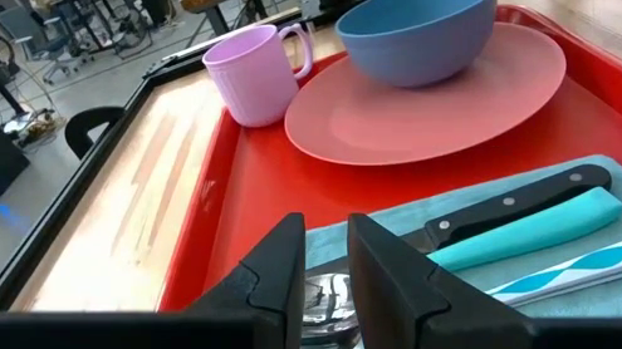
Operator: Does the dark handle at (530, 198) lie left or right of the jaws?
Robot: Right
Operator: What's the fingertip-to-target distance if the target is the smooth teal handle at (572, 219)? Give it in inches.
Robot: 7.2 inches
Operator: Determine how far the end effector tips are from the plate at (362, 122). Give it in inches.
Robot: 11.5 inches
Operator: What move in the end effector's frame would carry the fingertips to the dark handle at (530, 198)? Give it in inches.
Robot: Right 5.2 inches; down 1.8 inches; forward 4.9 inches
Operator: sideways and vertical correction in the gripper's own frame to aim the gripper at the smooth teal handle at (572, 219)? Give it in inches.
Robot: Right 5.6 inches; down 1.9 inches
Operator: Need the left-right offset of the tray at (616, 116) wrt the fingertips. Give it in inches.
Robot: Right 8.5 inches
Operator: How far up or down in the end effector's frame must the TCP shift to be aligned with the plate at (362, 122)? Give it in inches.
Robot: Down 1.6 inches
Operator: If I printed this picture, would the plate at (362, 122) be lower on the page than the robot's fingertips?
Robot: No
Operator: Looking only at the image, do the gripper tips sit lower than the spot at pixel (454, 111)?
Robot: Yes
